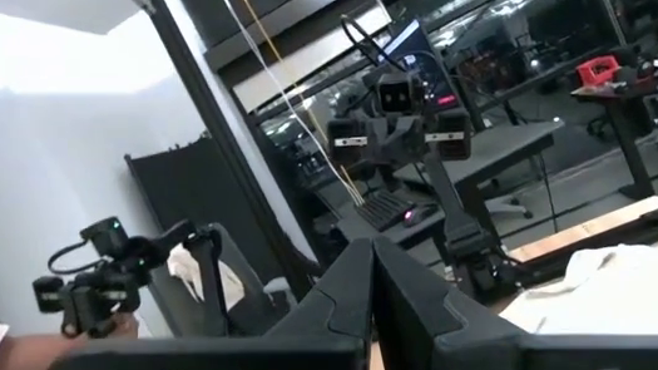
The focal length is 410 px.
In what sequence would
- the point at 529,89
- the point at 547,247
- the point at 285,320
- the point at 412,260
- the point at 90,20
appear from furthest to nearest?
the point at 529,89, the point at 90,20, the point at 547,247, the point at 412,260, the point at 285,320

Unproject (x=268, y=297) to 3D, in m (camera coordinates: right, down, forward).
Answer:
(-0.279, 0.526, 1.902)

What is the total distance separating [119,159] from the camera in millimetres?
2838

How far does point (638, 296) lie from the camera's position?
0.577 meters

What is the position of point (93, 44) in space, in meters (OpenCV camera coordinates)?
(-1.793, -1.069, 3.101)

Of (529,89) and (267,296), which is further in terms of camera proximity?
(529,89)

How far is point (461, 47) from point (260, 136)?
190.3cm

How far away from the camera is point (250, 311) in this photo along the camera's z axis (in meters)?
1.893

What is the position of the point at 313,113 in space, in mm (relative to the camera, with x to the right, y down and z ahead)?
(-130, -631, 3601)

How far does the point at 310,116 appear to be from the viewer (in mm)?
3617

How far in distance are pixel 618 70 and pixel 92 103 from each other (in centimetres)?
330.6

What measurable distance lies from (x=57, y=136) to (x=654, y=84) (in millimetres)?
3368

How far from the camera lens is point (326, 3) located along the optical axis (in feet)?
10.475

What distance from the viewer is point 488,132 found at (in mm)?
1585

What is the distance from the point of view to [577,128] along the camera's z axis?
3.367 metres

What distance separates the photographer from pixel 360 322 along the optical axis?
63 millimetres

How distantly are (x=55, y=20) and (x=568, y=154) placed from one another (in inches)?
161.63

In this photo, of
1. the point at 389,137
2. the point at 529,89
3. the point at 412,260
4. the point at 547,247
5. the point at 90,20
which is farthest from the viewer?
the point at 529,89

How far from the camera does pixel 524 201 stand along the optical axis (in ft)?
10.481

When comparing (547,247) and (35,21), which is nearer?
(547,247)

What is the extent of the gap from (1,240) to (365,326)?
298.4cm

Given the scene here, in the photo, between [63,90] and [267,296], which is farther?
[63,90]

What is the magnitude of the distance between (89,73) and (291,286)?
2.850 metres
